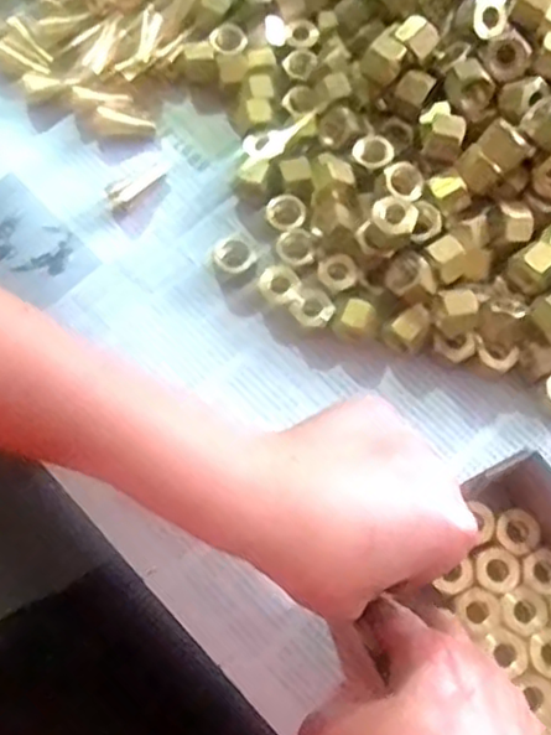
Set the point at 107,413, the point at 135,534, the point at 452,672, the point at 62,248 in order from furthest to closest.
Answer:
1. the point at 62,248
2. the point at 135,534
3. the point at 452,672
4. the point at 107,413

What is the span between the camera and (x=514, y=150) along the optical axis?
0.429 meters

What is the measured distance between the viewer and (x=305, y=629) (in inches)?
15.23

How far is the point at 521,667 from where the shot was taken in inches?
14.37

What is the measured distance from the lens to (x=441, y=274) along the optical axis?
1.401 feet

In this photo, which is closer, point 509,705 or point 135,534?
point 509,705

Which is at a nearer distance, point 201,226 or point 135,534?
point 135,534

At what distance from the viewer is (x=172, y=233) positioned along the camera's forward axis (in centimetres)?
47.2

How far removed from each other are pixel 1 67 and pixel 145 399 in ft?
1.075

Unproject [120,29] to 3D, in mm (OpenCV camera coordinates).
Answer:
(-93, -201, 505)

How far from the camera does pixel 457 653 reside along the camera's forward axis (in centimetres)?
30.8

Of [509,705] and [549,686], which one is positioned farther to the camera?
[549,686]

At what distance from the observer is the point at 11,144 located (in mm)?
494

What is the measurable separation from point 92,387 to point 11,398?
0.025 metres

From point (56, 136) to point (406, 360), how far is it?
24.7 centimetres

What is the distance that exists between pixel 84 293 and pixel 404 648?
265 millimetres

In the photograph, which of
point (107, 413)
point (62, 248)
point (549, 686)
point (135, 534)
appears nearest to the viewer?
point (107, 413)

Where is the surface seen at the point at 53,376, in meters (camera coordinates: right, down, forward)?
(-0.071, 0.003, 0.260)

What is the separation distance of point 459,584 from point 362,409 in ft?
0.383

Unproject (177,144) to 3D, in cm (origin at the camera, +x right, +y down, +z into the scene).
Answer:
(-5.8, -13.1, 49.4)

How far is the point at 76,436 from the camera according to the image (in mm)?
263

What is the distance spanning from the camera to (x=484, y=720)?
28.5 centimetres

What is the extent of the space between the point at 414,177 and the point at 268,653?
0.850 feet
